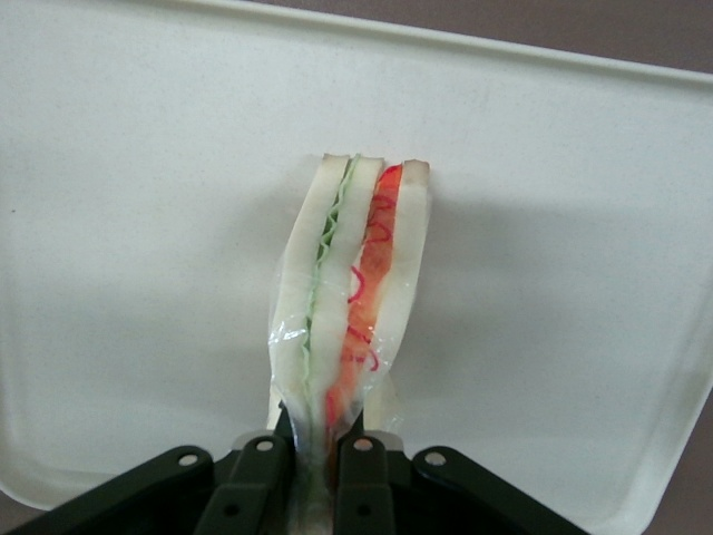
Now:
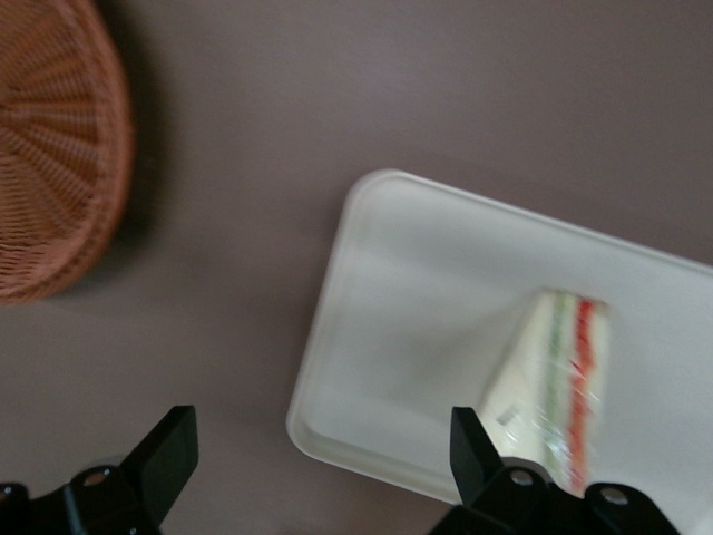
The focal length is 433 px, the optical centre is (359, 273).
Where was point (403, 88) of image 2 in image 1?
out of view
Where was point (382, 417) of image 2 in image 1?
[133, 421]
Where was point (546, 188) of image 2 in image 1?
out of view
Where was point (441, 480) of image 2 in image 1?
hidden
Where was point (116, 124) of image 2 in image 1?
out of view
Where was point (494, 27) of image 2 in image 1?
out of view
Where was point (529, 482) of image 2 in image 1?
on the gripper
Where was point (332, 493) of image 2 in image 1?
out of view
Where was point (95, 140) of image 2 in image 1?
out of view
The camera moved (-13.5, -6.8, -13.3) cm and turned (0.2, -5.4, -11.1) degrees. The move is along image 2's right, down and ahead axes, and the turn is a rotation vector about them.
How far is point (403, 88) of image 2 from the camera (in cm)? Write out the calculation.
Same point in image 1: out of view, so can't triangulate
Estimated depth ≈ 29.9 cm
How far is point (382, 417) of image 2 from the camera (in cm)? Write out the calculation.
Same point in image 1: (133, 421)
Lens distortion: small
Corrected for the turn = (133, 421) rotated by (-0.2, 5.4, 11.1) degrees = (159, 375)
Shift in x = 159 − 382 = -223 px
Pixels from centre = 159 − 359 = -200 px
Depth = (focal length × move right − pixels from centre × move ahead) / shift = (433 × (-13.5) − (-200) × (-13.3)) / (-223) = (-5845.5 − 2660) / (-223) = -8505.5 / (-223) = 38.1 cm
